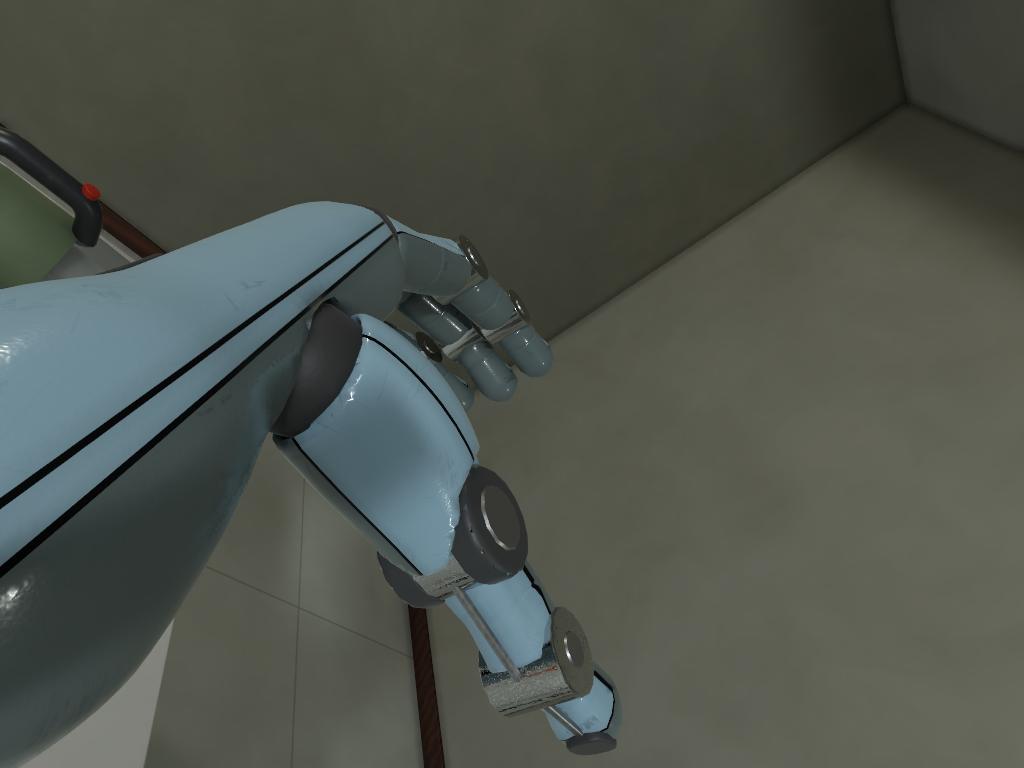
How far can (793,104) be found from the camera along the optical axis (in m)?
2.409

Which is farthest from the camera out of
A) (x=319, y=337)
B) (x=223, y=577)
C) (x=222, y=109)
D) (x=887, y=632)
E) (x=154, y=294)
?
(x=222, y=109)

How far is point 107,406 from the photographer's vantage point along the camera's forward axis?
62mm

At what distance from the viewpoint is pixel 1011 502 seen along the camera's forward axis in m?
1.547

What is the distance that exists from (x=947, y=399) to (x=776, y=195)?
1186mm

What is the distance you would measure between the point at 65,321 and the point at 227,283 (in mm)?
26

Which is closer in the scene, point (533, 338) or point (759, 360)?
point (533, 338)

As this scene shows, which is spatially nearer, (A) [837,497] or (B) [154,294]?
(B) [154,294]

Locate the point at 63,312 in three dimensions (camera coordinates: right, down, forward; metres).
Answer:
(-0.047, -0.007, 0.066)

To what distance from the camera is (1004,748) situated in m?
1.309

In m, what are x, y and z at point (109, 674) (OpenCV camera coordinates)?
(-0.040, 0.029, 0.062)

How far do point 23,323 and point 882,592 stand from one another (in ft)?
6.211

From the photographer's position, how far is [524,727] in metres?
1.908

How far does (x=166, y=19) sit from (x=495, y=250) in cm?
128.3

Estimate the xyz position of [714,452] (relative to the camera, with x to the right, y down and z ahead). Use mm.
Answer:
(670, 227, 2085)

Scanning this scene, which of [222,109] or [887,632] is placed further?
[222,109]

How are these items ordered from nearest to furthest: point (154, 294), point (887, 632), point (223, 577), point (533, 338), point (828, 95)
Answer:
point (154, 294) → point (533, 338) → point (887, 632) → point (223, 577) → point (828, 95)

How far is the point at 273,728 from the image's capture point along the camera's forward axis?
1613 mm

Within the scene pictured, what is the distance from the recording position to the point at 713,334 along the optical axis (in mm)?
2375

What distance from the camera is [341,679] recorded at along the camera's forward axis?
1.913 m

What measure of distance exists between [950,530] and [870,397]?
1.487 ft

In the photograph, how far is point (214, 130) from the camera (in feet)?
6.691

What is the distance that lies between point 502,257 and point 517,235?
110 mm
